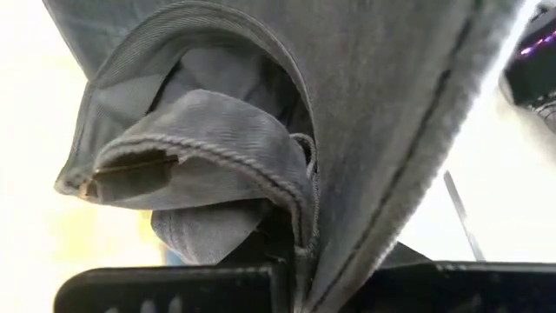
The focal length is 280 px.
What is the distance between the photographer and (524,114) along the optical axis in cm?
221.2

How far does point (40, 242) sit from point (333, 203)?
31.2 centimetres

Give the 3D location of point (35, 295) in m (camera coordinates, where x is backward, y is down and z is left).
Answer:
(-0.249, 0.124, 0.221)

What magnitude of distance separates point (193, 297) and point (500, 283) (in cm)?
3.9

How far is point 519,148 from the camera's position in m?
2.043

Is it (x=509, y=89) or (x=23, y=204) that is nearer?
(x=23, y=204)

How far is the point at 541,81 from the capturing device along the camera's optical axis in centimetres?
205.5

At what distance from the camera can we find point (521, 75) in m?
2.173

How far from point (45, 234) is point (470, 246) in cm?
189.6

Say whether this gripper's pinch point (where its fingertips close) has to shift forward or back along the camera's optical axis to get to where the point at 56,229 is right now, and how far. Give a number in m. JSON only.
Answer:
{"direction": "forward", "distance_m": 0.160}

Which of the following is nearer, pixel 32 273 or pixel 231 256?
pixel 231 256

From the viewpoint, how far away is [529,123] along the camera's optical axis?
219.4cm

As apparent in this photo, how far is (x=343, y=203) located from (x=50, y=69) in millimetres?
384

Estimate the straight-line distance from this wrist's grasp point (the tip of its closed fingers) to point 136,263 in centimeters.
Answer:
25.2

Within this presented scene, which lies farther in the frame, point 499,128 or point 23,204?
point 499,128

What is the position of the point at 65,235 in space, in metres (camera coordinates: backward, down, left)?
(-0.270, 0.076, 0.211)

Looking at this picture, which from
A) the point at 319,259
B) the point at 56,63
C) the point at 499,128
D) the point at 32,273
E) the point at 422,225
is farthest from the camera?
the point at 499,128

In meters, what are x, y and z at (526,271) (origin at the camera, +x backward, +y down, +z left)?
(-0.035, 0.014, -0.031)

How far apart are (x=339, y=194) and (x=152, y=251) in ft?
0.914

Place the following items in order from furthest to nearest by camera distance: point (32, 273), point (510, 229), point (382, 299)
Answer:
point (510, 229), point (32, 273), point (382, 299)

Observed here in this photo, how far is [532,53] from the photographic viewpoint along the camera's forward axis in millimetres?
2114

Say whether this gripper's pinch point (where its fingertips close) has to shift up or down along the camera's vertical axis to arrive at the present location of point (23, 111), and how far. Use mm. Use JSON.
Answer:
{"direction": "up", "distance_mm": 66}

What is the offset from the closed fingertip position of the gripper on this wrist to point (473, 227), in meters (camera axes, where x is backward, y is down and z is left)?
(-1.522, 0.395, -1.106)

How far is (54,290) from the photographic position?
254 mm

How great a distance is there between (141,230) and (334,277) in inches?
11.14

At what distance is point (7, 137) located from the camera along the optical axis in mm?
280

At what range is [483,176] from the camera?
1809 millimetres
